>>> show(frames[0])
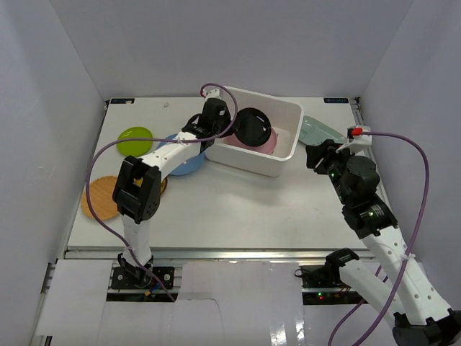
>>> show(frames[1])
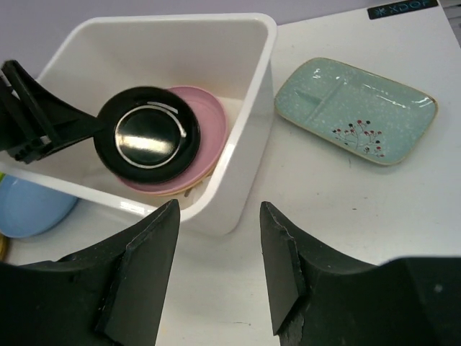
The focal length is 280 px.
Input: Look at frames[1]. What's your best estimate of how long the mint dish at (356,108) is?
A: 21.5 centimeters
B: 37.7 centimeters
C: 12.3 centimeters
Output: A
